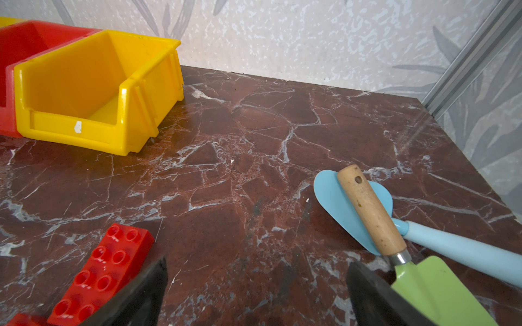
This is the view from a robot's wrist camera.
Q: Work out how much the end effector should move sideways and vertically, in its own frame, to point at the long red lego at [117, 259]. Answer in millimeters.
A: The gripper should go 105 millimeters left and 39 millimeters down.
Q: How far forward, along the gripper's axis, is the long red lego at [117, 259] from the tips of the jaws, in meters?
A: Approximately 0.036 meters.
